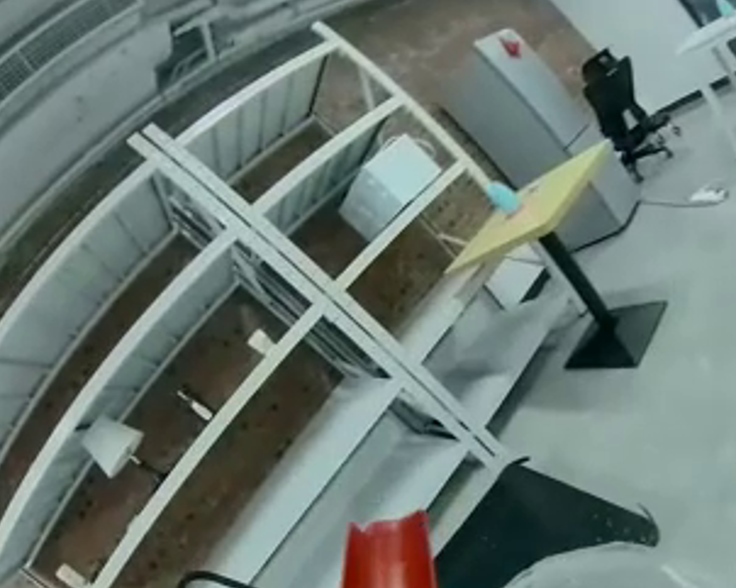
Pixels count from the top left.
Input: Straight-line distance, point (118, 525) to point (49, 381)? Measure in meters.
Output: about 0.888 meters
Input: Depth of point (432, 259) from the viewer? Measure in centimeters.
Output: about 261.4 centimeters
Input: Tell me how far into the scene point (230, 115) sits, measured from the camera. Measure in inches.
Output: about 67.9 inches
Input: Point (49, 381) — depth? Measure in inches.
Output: about 64.9 inches
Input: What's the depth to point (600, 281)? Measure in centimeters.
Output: about 216.4 centimeters
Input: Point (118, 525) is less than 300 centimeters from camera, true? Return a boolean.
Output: true
